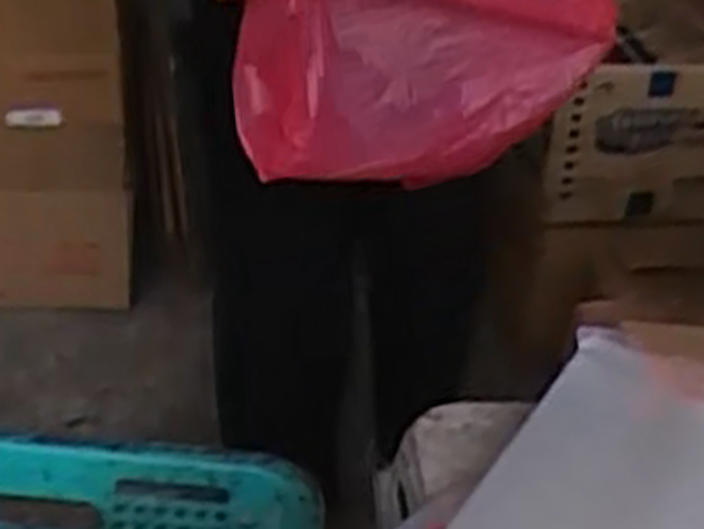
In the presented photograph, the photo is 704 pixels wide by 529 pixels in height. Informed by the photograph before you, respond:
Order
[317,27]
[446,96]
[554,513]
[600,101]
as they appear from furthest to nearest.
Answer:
[600,101], [446,96], [317,27], [554,513]

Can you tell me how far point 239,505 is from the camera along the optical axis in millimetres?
835

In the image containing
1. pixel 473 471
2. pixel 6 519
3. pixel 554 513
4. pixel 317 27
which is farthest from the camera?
pixel 317 27

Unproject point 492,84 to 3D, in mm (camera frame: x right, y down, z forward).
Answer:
(139, -179, 1284)

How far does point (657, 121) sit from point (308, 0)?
0.897 metres

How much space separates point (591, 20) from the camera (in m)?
1.304

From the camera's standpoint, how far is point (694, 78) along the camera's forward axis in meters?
1.839

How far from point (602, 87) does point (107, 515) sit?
1.192 meters

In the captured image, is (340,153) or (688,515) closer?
(688,515)

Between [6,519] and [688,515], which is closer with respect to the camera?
[688,515]

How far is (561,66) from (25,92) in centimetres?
97.8

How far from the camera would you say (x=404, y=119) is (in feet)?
4.207

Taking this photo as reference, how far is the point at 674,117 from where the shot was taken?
1880 mm

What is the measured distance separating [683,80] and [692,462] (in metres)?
1.349

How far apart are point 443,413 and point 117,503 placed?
11.59 inches

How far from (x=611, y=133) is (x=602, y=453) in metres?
1.363

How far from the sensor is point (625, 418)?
1.982 ft

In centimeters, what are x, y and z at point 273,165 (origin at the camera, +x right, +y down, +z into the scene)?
(-7.5, -9.5, 125.2)

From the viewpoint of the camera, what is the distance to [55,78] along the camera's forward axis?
1.999m

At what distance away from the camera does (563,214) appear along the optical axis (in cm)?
197.0

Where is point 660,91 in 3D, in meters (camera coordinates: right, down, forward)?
(0.442, -0.249, 1.851)

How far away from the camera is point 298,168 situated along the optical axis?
122.7 cm
